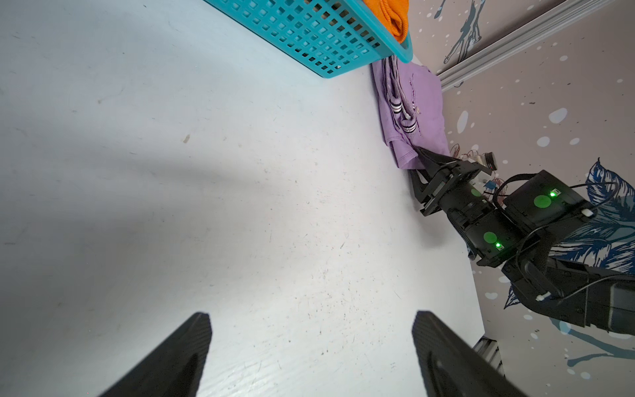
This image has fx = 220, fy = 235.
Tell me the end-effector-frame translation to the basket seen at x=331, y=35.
0.018 meters to the right, 0.123 meters up, 0.218 meters forward
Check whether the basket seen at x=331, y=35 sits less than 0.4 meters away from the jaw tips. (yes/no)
Yes
